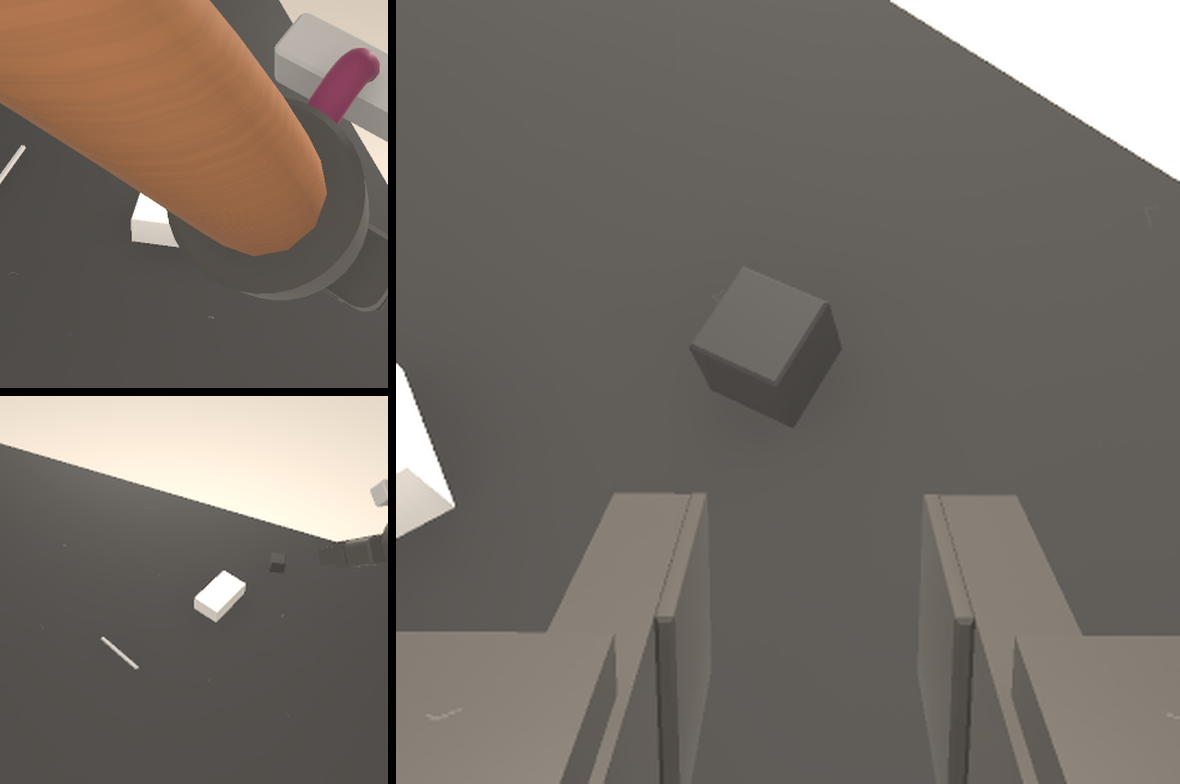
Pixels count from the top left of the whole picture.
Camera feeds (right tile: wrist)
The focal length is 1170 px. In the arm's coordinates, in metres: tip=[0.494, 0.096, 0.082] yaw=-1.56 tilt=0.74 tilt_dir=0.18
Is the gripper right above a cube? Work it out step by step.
Cube: pixel (766, 344)
Spot straight below the gripper: (893, 736)
Gap right in the picture ≈ -0.022 m
Gap up in the picture ≈ 0.075 m
Picture right, in the arm's axes = (cos(yaw), sin(yaw)) = (cos(-1.56), sin(-1.56)) = (0.011, -1.000)
Picture up, in the arm's axes = (-sin(yaw), cos(yaw)) = (1.000, 0.011)
Move = gap right * picture right + gap up * picture up = -0.022 * (0.011, -1.000) + 0.075 * (1.000, 0.011) = (0.075, 0.023) m
Goal = tip + move = (0.494, 0.096) + (0.075, 0.023) = (0.569, 0.119) m
Distance to move = sqrt(0.075^2 + 0.023^2) = 0.078 m
Lined up (within 0.02 m)? 0.078 >= 0.02, so no
